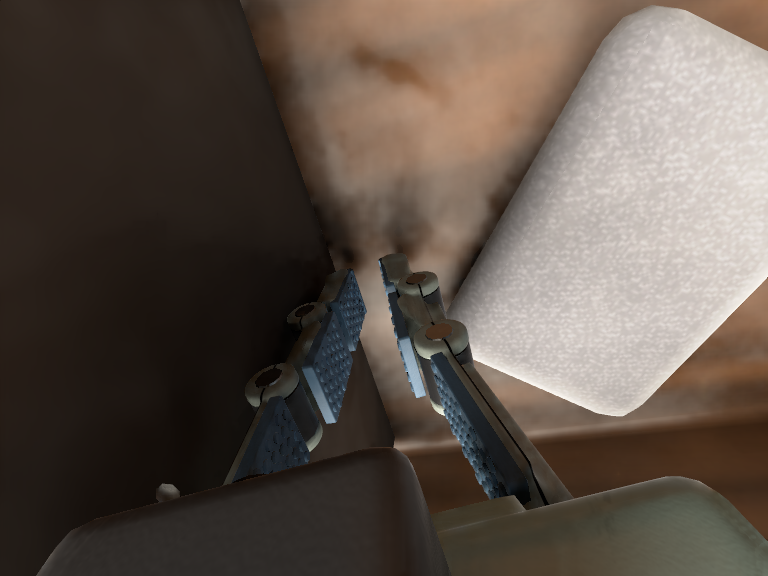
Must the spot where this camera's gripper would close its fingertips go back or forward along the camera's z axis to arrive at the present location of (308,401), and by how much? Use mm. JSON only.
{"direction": "back", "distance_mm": 50}

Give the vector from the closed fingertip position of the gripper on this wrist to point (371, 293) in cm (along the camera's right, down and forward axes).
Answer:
(0.1, -0.5, 4.8)

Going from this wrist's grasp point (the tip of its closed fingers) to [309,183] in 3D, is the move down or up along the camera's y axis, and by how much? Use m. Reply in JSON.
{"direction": "up", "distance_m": 0.061}

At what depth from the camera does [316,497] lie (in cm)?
2.9

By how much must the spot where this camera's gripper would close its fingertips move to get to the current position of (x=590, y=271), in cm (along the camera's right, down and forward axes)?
(9.4, -1.5, -0.9)

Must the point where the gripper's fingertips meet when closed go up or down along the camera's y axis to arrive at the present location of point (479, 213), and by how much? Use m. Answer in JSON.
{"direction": "up", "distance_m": 0.044}

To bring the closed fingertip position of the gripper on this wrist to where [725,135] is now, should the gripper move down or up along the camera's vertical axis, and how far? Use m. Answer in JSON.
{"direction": "up", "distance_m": 0.061}

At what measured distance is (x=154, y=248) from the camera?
9.5cm

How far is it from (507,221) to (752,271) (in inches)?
3.77

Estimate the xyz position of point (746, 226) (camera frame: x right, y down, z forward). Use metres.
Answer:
(0.137, -0.023, 0.147)

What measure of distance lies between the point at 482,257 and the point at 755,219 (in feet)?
0.328

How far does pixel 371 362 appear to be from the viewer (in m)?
0.240

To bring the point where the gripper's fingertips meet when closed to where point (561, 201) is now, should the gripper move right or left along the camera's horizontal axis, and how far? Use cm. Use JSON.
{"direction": "right", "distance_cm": 7.8}

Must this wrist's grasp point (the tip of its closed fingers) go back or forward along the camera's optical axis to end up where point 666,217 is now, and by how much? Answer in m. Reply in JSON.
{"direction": "back", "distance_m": 0.022}

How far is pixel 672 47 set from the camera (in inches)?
5.05

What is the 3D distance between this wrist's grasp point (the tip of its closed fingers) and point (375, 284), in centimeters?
4.6

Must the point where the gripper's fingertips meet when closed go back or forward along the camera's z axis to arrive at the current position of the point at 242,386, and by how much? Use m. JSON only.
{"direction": "back", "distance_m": 0.054}

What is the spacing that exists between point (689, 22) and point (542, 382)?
0.489 feet

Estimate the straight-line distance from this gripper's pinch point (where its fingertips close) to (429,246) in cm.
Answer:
5.4

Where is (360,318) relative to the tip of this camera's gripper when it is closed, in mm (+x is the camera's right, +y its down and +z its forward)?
(-2, 6, 6)
